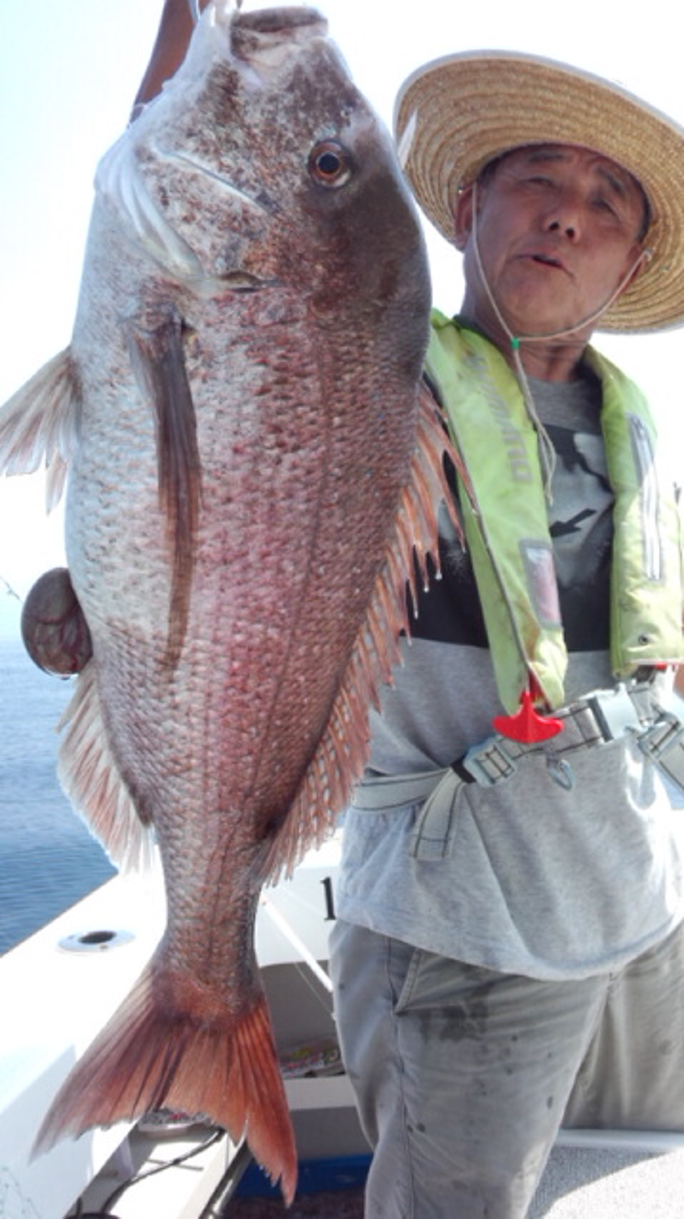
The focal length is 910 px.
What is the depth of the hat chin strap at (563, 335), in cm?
80.0
